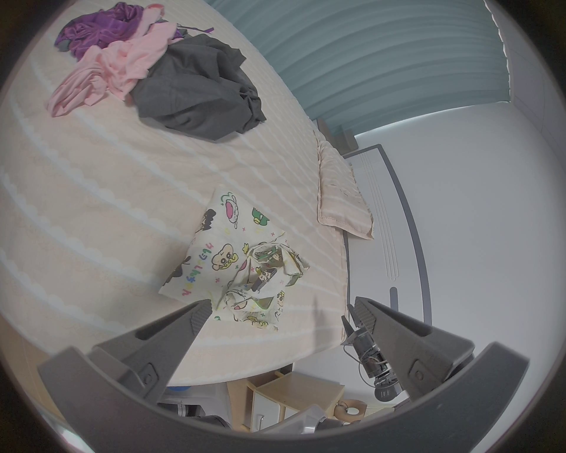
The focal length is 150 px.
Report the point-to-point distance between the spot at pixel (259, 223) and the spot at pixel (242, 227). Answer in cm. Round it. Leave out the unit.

5

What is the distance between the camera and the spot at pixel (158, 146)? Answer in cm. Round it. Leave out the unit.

19

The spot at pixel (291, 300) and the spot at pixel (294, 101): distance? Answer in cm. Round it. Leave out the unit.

116

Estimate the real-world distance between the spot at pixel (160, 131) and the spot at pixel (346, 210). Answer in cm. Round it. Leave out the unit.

77

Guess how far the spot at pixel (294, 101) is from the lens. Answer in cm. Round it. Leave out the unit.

86

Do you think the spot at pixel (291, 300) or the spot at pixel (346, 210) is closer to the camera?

spot at pixel (291, 300)

